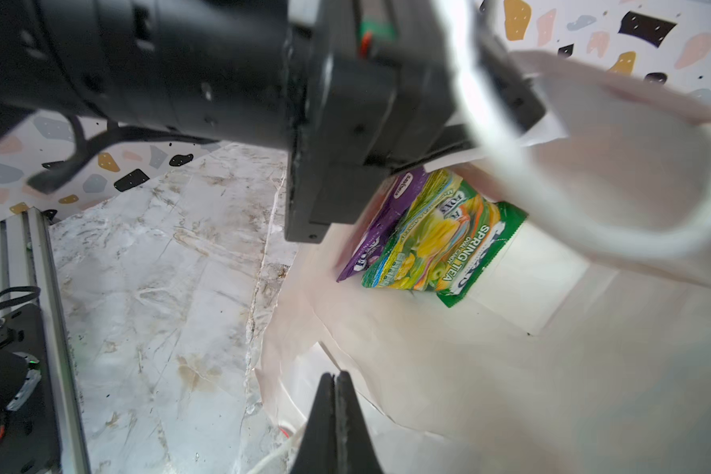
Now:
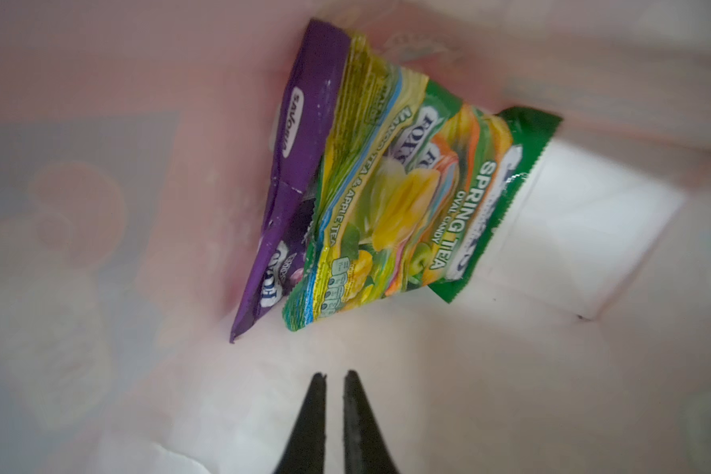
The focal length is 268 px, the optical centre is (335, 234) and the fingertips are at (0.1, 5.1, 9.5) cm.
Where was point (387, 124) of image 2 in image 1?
[441, 194]
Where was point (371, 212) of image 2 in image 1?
[422, 233]
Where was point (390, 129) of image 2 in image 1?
[442, 196]
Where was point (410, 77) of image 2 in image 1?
[455, 177]
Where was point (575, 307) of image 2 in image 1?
[526, 327]
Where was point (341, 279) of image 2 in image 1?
[398, 264]
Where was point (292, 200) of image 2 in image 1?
[393, 218]
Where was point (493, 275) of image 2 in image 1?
[479, 298]
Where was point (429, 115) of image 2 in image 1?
[460, 195]
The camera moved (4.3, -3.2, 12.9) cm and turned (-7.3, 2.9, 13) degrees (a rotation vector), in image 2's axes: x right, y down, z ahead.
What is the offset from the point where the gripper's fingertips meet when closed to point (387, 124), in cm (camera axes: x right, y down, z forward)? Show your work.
In image 1: (441, 194)
Lens distortion: small, but non-square pixels can throw off triangulation
Depth ≈ 10.5 cm
Right of the camera ≈ 2.0 cm
Down from the camera ≈ -4.0 cm
From the fingertips = (right, down, depth) − fingertips = (2.0, -4.0, 10.5) − (0.1, 5.1, 9.5) = (1.9, -9.1, 1.0) cm
Between the fingers? no
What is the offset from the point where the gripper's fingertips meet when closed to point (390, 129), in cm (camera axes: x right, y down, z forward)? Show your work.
In image 1: (442, 196)
Lens distortion: small, but non-square pixels can throw off triangulation
Depth ≈ 10.7 cm
Right of the camera ≈ 2.2 cm
Down from the camera ≈ -3.9 cm
From the fingertips = (right, down, depth) − fingertips = (2.2, -3.9, 10.7) − (0.1, 5.1, 9.5) = (2.1, -9.0, 1.2) cm
Between the fingers? no
